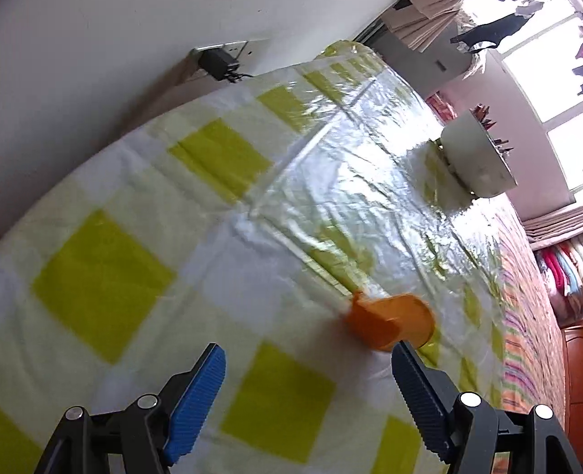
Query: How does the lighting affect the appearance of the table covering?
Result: Bright light produces glossy white reflections on its surface.
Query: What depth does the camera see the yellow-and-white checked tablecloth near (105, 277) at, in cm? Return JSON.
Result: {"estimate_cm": 10.6}
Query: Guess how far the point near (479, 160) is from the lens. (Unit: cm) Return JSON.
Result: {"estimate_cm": 45.1}
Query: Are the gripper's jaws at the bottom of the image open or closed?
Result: Open
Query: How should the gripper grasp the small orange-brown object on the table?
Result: Gently, with light pressure
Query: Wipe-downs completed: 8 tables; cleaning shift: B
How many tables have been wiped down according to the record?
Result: The record states that 8 tables have been wiped down.
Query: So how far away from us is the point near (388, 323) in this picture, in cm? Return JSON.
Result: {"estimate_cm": 16.1}
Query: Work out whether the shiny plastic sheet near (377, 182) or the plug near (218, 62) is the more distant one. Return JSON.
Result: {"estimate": "plug"}
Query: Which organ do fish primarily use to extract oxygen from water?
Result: The gills
